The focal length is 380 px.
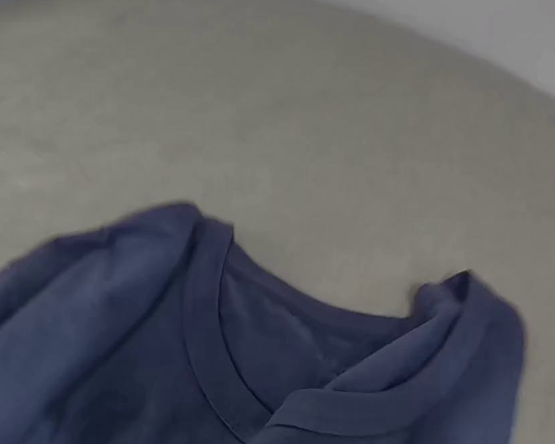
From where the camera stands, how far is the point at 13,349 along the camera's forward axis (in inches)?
5.12

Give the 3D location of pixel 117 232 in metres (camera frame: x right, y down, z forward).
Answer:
(-0.080, 0.003, 0.183)

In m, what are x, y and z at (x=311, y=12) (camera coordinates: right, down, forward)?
(0.066, -0.380, 0.634)

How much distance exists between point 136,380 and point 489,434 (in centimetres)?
17.0

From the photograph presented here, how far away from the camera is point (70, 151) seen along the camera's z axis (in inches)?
10.23

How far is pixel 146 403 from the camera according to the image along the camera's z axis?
5.61 inches

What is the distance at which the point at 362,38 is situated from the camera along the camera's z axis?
55.8 cm

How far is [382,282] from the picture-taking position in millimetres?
214

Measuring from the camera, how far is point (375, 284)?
21.2 cm

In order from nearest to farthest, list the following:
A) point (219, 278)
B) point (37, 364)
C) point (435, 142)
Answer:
point (37, 364) < point (219, 278) < point (435, 142)

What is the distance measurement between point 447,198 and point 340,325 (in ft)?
0.522

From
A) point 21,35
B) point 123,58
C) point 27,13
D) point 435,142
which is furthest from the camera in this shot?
point 27,13

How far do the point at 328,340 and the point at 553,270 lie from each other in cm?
21.6

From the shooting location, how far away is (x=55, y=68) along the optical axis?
363 millimetres

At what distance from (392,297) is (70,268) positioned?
6.74 inches

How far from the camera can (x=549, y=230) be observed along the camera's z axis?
0.969ft

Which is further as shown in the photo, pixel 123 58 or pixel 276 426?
pixel 123 58

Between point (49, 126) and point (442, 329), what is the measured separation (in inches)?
12.70

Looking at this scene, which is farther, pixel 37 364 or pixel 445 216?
pixel 445 216

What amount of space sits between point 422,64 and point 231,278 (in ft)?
1.614

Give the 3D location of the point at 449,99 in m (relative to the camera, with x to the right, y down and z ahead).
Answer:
(0.211, -0.160, 0.440)

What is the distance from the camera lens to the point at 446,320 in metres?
0.183
